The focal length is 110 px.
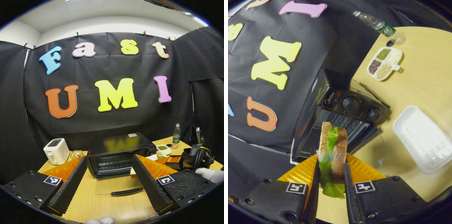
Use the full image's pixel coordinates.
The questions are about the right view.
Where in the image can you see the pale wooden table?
[443, 75]

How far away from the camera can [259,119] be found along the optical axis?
672 millimetres

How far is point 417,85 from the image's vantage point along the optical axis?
0.716 ft

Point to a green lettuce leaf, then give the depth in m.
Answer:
(332, 149), 0.118 m

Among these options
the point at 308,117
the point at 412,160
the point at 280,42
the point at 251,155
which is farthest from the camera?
the point at 251,155

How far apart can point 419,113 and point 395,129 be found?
0.247 feet

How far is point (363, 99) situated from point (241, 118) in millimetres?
953

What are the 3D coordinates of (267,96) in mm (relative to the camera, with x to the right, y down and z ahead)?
(-490, -119, 609)

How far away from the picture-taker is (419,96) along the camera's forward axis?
20.8 cm

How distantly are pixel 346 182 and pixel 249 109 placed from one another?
894 millimetres

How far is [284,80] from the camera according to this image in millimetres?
574

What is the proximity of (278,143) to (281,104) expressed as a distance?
0.451 meters

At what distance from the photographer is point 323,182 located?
0.299 ft

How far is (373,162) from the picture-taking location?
0.281m

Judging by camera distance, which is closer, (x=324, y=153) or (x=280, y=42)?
(x=324, y=153)

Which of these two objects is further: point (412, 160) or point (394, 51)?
point (394, 51)

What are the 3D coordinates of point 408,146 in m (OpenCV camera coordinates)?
(0.161, 0.089, 0.200)

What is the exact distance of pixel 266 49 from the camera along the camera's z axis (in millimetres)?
427

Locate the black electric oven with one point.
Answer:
(345, 119)

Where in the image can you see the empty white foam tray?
(425, 139)

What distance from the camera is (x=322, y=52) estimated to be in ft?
1.679
